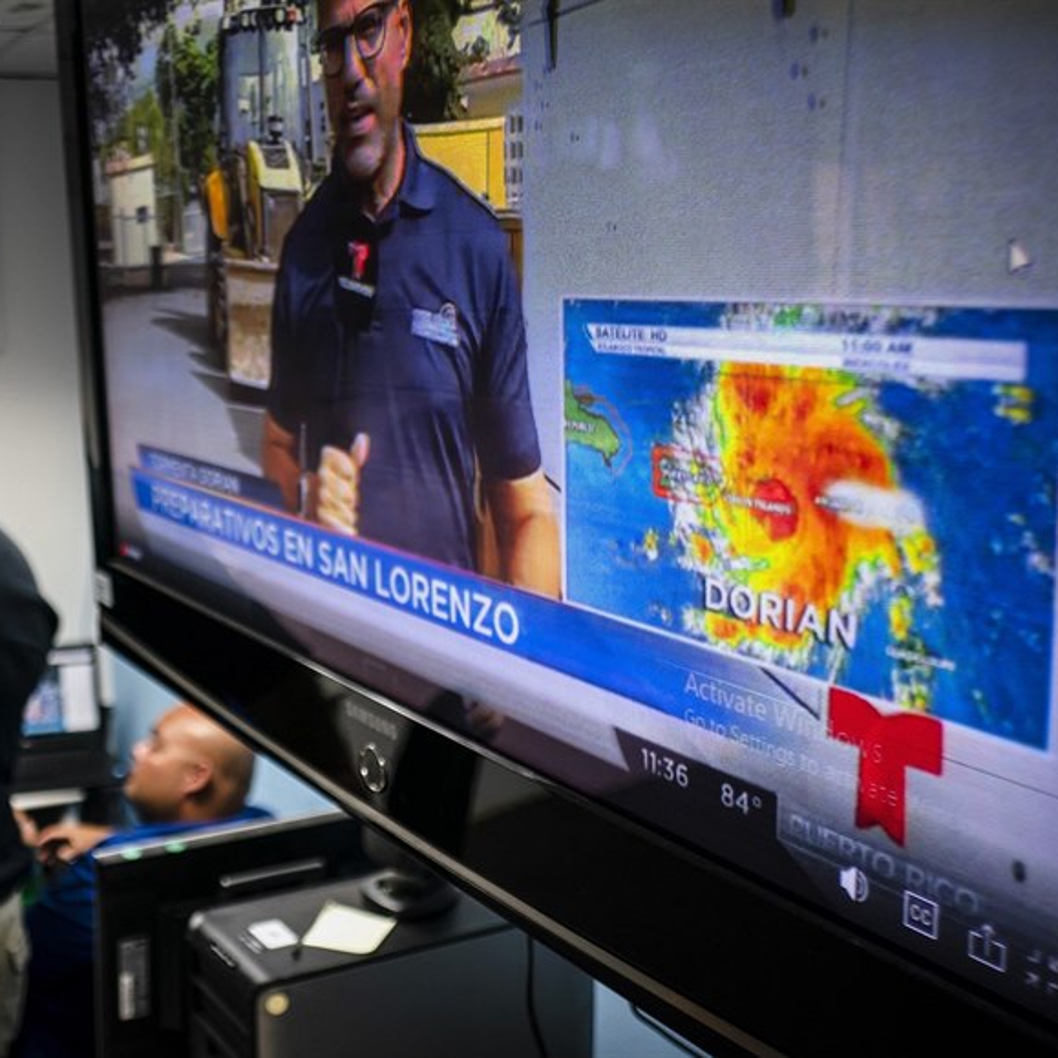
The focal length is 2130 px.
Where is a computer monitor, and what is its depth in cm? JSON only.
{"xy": [181, 890], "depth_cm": 262.3}
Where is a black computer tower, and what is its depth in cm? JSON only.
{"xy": [370, 989], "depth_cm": 215.6}
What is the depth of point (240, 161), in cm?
211.5
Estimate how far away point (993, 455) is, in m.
1.316
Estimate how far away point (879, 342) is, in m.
1.370
